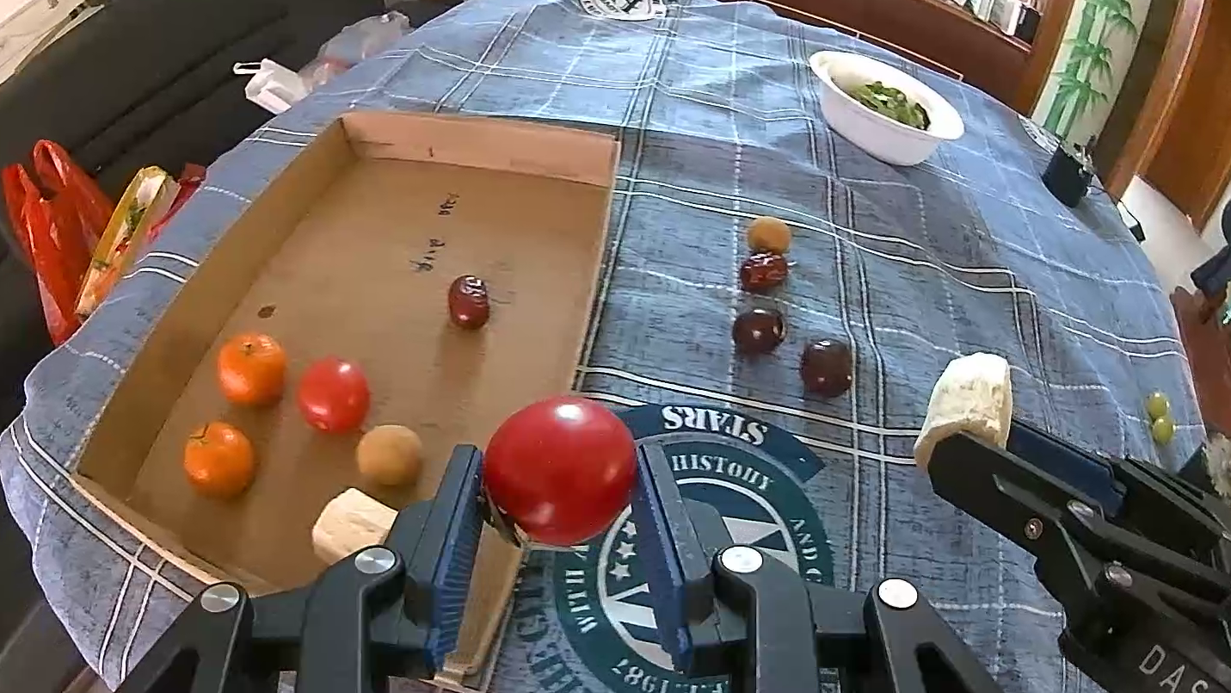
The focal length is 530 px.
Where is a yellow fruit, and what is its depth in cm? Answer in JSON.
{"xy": [768, 234], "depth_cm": 29.1}
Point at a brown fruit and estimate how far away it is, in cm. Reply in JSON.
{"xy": [389, 454], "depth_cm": 19.9}
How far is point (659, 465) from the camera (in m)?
0.108
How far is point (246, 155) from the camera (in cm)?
36.1
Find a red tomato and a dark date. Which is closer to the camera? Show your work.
Red tomato: pixel (558, 470), depth ≈ 10.3 cm
Dark date: pixel (468, 300), depth ≈ 25.5 cm
Comparison: 10.3 < 25.5
Closer: red tomato
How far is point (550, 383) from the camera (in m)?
0.245
